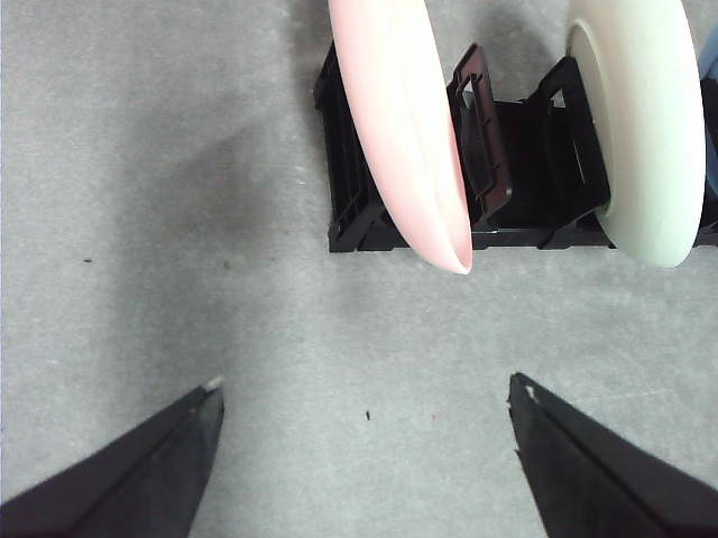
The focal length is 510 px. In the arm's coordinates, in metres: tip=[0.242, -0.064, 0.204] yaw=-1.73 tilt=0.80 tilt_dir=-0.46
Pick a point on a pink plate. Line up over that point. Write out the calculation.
Pink plate: pixel (393, 77)
Spot straight below the gripper: (273, 445)
Offset right in the picture ≈ 0.015 m
Offset up in the picture ≈ 0.121 m
Picture right, in the arm's axes = (cos(yaw), sin(yaw)) = (cos(-1.73), sin(-1.73)) = (-0.159, -0.987)
Picture up, in the arm's axes = (-sin(yaw), cos(yaw)) = (0.987, -0.159)
Move = offset right * picture right + offset up * picture up = 0.015 * (-0.159, -0.987) + 0.121 * (0.987, -0.159) = (0.117, -0.034) m
New position = tip + move = (0.242, -0.064) + (0.117, -0.034) = (0.359, -0.098) m
Distance to move = sqrt(0.117^2 + (-0.034)^2) = 0.122 m
Already lined up (within 0.02 m)? 0.122 >= 0.02, so no
